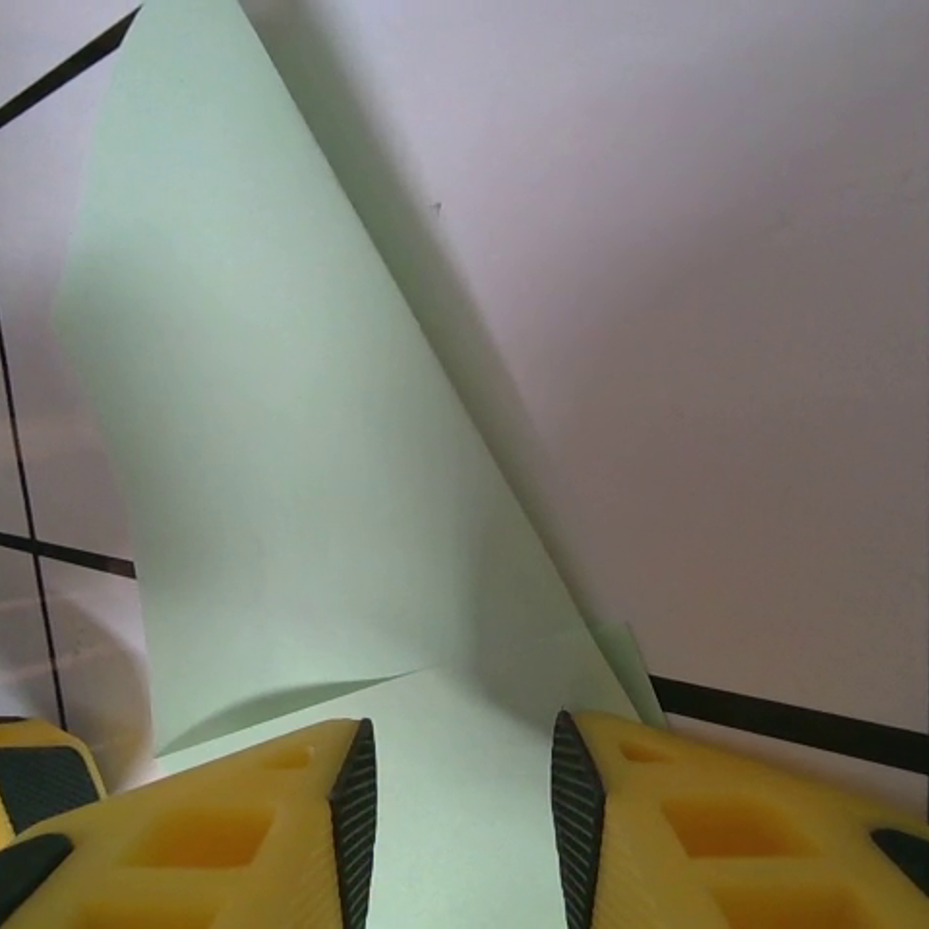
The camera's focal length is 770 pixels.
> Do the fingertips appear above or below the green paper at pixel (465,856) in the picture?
above
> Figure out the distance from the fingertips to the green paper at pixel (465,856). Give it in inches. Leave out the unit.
1.1
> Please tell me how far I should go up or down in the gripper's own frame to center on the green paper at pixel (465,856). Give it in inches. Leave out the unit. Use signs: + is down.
1.1
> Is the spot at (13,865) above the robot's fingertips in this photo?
no
